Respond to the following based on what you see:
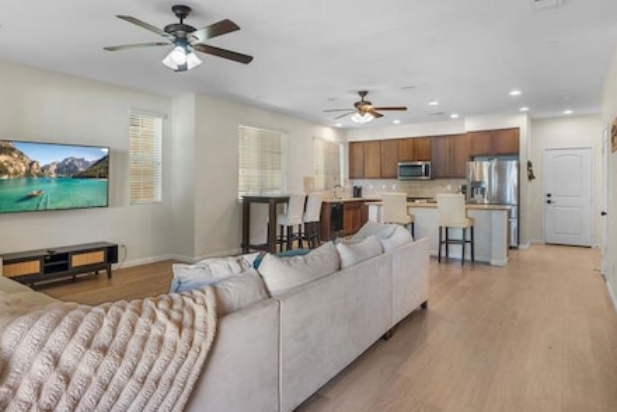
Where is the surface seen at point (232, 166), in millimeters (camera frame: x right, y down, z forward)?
(-1319, -692, 6413)

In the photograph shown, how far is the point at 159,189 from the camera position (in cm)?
585

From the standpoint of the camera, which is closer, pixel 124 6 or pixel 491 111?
pixel 124 6

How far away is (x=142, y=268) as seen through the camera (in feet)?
17.7

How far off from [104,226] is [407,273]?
4.00 metres

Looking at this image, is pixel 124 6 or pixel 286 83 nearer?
pixel 124 6

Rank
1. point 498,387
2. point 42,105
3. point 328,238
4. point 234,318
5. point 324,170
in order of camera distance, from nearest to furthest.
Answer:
point 234,318 → point 498,387 → point 42,105 → point 328,238 → point 324,170

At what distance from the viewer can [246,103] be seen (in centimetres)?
647

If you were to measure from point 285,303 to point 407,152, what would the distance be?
25.1ft

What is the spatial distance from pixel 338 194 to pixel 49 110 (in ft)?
20.4

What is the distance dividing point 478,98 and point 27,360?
6705mm

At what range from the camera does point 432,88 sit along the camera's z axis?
566 cm

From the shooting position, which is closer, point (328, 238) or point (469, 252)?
point (469, 252)

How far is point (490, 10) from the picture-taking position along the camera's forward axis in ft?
10.2

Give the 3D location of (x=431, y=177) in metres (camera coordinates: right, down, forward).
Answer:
(2.65, -0.67, 8.81)

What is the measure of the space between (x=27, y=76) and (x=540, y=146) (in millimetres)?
8963

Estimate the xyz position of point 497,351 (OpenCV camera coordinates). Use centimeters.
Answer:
(139, 107, 316)

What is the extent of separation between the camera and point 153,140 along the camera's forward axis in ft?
18.8

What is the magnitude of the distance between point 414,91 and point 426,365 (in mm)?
4122

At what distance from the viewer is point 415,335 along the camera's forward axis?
339 cm

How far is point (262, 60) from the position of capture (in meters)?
4.21

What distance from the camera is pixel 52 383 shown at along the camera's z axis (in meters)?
1.10

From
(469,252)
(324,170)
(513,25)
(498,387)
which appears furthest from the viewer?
(324,170)
